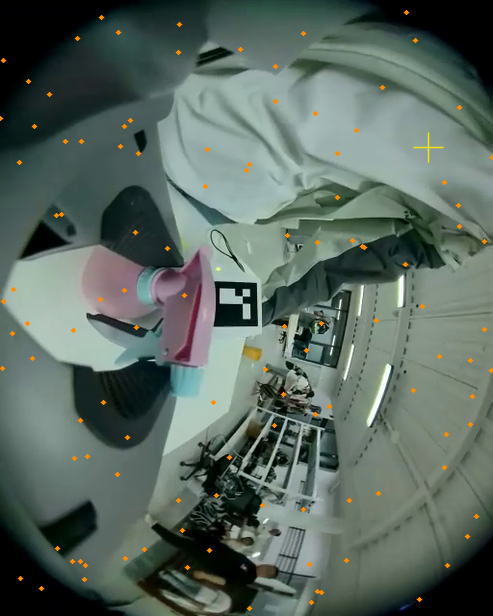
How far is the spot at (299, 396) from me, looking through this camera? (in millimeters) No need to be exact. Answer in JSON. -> {"result_mm": 3045}
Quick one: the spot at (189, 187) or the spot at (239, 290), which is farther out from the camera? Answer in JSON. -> {"result": "spot at (189, 187)"}
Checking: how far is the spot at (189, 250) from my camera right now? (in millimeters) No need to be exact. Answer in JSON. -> {"result_mm": 321}
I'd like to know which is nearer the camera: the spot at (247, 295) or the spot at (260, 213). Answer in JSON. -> {"result": "spot at (247, 295)"}
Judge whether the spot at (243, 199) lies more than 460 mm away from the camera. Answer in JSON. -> {"result": false}
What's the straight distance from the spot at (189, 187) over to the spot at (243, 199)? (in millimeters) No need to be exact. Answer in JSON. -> {"result_mm": 102}
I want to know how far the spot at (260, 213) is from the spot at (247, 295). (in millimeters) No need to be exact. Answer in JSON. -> {"result_mm": 214}
